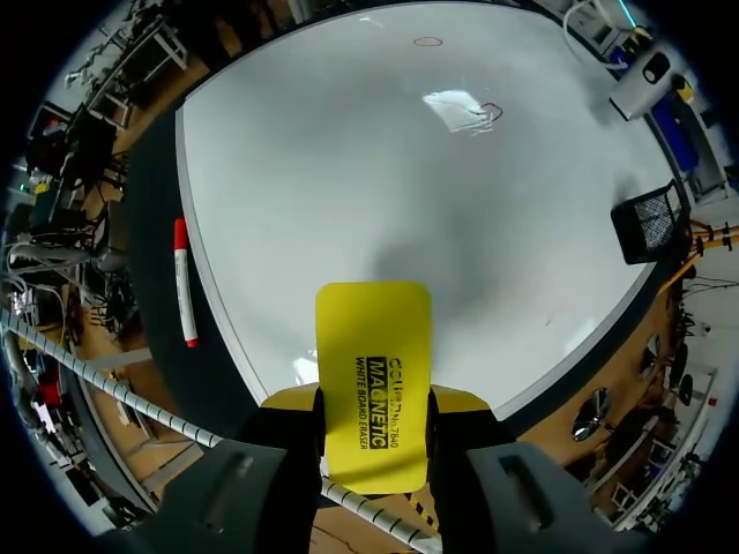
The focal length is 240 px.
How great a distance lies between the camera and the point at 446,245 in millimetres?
192

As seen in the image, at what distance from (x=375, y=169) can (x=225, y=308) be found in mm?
189

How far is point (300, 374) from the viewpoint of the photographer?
19.5 centimetres

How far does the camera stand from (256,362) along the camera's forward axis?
197 mm

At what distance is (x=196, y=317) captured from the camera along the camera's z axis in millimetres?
207

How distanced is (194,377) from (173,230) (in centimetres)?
17.4

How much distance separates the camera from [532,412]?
7.29 inches

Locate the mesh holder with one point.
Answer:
[650,223]

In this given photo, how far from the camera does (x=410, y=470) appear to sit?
8.3cm

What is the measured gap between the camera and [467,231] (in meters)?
0.191

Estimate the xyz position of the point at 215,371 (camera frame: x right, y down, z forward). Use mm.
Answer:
(-169, 93, 204)

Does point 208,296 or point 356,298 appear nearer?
point 356,298

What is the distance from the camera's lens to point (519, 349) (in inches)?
7.34

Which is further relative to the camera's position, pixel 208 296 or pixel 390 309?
pixel 208 296

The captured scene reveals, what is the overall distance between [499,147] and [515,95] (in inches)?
4.09

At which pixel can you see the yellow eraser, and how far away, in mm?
(374, 367), 90 mm

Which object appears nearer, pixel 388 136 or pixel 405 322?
pixel 405 322

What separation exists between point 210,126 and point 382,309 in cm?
32.3

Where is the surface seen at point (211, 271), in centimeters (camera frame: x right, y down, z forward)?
(-16.2, -1.1, 20.2)
